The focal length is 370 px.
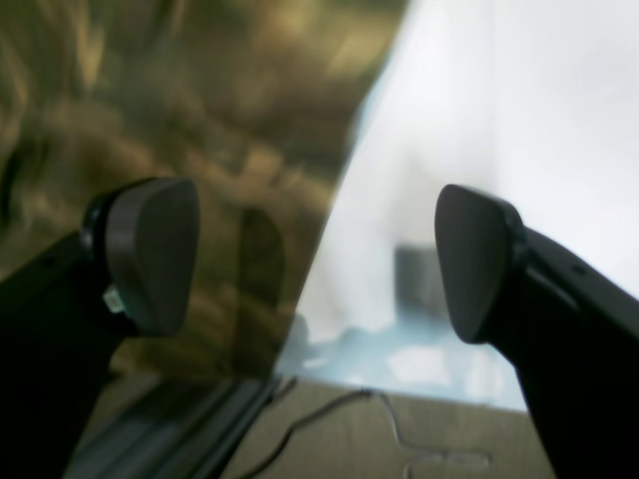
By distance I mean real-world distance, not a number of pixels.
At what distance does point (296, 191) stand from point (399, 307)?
66 mm

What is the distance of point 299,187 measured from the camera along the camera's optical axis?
6.17 inches

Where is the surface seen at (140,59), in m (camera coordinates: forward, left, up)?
(0.137, 0.068, 0.068)

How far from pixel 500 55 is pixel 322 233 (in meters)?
0.092

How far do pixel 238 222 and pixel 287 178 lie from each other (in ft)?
0.101

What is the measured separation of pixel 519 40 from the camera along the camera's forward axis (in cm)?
12.7

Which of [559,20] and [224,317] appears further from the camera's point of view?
[224,317]

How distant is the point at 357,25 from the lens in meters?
0.139

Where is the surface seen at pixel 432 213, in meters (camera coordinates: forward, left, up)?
(0.143, -0.044, 0.010)

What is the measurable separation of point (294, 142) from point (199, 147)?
39 millimetres

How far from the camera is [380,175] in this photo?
0.478 feet

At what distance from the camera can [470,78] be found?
0.434 ft

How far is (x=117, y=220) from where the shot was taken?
6.6 cm

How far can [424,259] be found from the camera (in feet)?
0.482

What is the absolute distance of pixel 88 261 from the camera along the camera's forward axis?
0.214 ft

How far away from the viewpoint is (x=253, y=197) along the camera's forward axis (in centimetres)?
16.1

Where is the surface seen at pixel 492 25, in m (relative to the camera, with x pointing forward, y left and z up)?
(0.129, -0.061, 0.075)

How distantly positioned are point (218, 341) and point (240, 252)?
4.9cm
